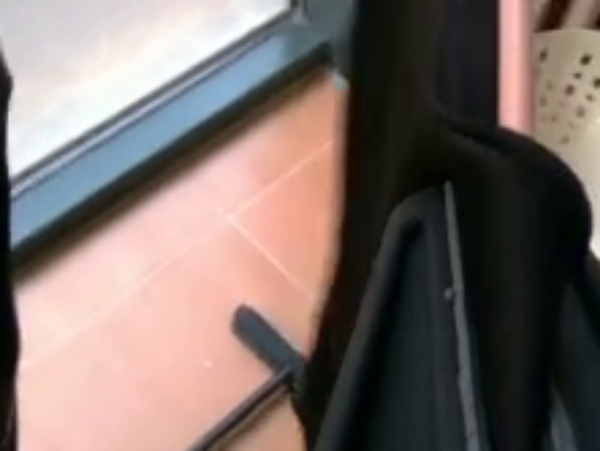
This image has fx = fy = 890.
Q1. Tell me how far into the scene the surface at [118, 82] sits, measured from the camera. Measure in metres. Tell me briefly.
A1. 1.45m or so.

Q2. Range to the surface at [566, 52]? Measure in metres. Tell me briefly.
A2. 1.31m from the camera.

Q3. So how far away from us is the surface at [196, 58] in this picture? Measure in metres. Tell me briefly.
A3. Looks like 1.53m.

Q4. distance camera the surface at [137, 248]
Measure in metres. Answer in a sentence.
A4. It's 1.39m away.

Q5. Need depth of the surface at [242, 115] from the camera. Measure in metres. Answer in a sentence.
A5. That's 1.54m.

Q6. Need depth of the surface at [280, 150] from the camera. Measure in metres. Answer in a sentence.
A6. I'd estimate 1.52m.

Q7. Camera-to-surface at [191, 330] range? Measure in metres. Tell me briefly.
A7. Depth: 1.33m.

